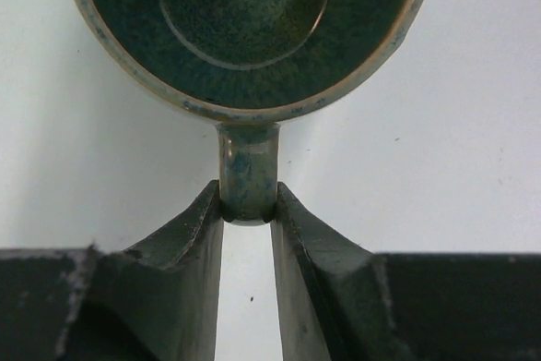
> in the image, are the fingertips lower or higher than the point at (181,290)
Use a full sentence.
In the image, the fingertips appear higher than the point at (181,290).
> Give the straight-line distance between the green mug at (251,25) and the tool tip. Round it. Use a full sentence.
The distance separating the green mug at (251,25) from the fingertips is 3in.
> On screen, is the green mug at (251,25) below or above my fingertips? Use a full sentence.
The green mug at (251,25) appears above the fingertips in the image.
